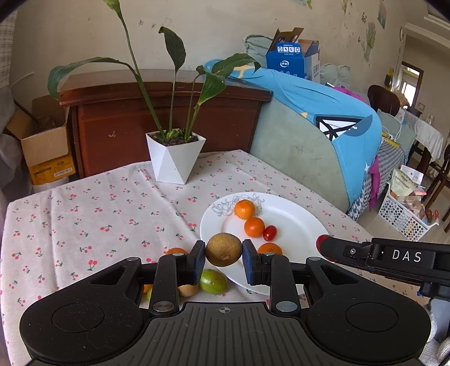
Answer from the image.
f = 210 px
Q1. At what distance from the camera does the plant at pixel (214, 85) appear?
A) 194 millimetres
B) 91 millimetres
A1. A

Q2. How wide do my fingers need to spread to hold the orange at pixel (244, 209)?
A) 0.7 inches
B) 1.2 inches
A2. B

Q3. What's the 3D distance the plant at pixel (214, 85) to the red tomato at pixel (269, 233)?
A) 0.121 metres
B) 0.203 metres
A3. B

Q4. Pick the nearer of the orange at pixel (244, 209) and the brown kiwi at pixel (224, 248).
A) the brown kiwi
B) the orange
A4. A

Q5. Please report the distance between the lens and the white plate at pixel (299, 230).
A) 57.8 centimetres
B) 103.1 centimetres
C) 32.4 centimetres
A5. C

